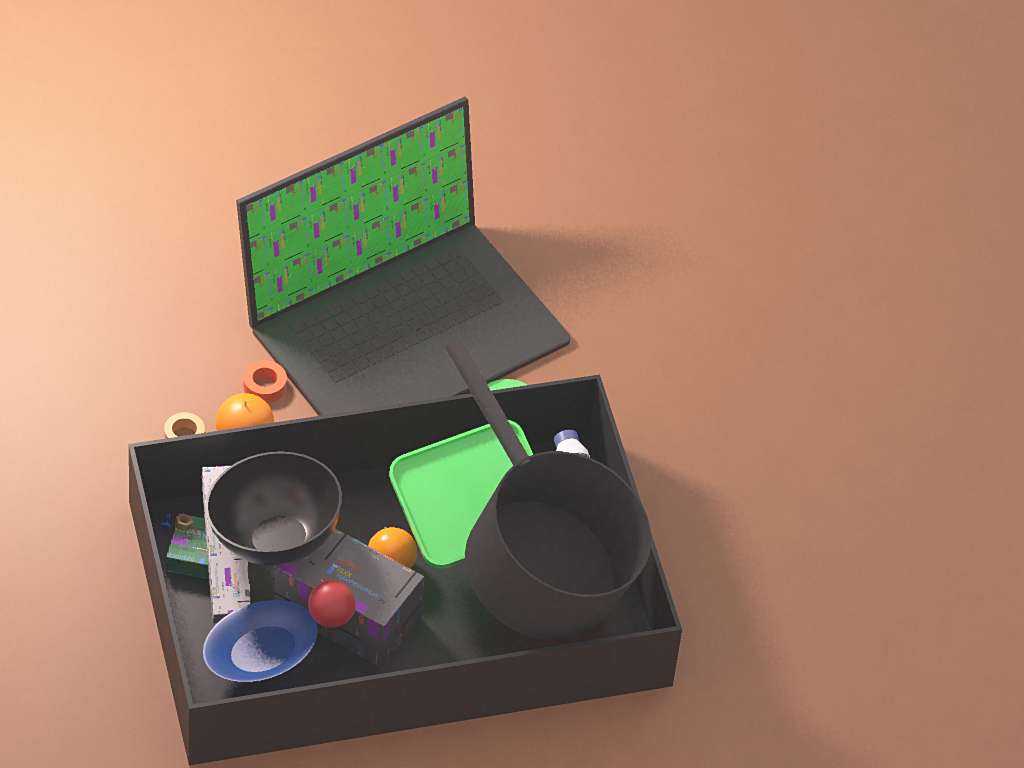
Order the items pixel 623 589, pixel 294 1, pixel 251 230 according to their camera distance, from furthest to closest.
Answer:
pixel 294 1 > pixel 251 230 > pixel 623 589

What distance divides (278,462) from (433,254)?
50.2 cm

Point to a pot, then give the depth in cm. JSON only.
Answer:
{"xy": [551, 533], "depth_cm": 497.7}

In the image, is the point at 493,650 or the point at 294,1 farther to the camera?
the point at 294,1

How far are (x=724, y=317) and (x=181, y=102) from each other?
0.805 m

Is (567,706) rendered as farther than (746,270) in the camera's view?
No

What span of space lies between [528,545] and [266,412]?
40.8cm

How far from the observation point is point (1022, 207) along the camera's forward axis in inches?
217.18

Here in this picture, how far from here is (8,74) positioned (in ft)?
18.205

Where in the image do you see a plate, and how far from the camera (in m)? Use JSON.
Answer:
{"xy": [260, 640], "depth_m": 4.922}

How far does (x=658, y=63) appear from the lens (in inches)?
222.08

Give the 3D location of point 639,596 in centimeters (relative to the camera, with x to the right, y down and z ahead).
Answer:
(15.8, 26.4, 506.3)

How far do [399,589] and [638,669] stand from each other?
305 millimetres

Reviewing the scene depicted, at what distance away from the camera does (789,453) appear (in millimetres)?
5224

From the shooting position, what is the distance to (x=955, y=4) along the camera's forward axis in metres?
5.750

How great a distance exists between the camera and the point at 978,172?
5551 mm

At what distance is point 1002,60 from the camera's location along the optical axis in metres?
5.687

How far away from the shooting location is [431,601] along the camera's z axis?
16.527 feet

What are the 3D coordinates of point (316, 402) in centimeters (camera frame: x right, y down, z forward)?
(-25.0, 2.4, 521.1)
